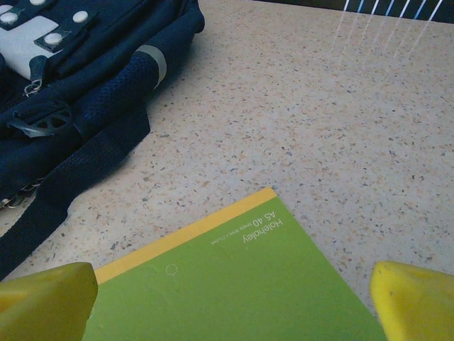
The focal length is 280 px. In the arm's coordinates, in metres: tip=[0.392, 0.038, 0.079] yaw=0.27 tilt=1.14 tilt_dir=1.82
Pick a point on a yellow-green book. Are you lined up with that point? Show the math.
Yellow-green book: pixel (234, 284)
Going straight down, the gripper lands at: (226, 319)
Gap right in the picture ≈ 0.005 m
Gap up in the picture ≈ 0.017 m
Picture right, in the arm's axes = (cos(yaw), sin(yaw)) = (cos(0.27), sin(0.27)) = (0.964, 0.267)
Picture up, in the arm's axes = (-sin(yaw), cos(yaw)) = (-0.267, 0.964)
Move = gap right × picture right + gap up × picture up = 0.005 × (0.964, 0.267) + 0.017 × (-0.267, 0.964) = (0.000, 0.018) m
New position = tip + move = (0.392, 0.038) + (0.000, 0.018) = (0.392, 0.056) m
Length of the move = √(0.000² + 0.018²) = 0.018 m
Lined up (within 0.02 m)? 0.018 < 0.02, so yes
